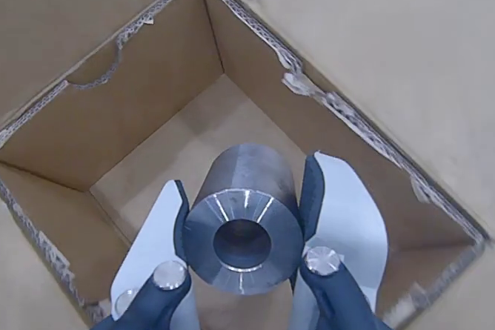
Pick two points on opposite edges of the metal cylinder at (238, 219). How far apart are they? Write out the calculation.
Actual span ≈ 3.4 cm
Edge pixels: (186, 219), (299, 219)
Apparent span = 299 - 186 = 113 px
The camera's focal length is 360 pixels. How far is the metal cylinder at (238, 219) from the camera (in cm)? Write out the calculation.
Distance = focal length * actual span / apparent span = 360 * 3.4 / 113 = 10.8 cm
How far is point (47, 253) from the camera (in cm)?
24.6
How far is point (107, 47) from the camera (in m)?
0.29
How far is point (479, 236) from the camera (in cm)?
23.1
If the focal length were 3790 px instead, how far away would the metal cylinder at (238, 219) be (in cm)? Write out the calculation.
Distance = focal length * actual span / apparent span = 3790 * 3.4 / 113 = 114.0 cm
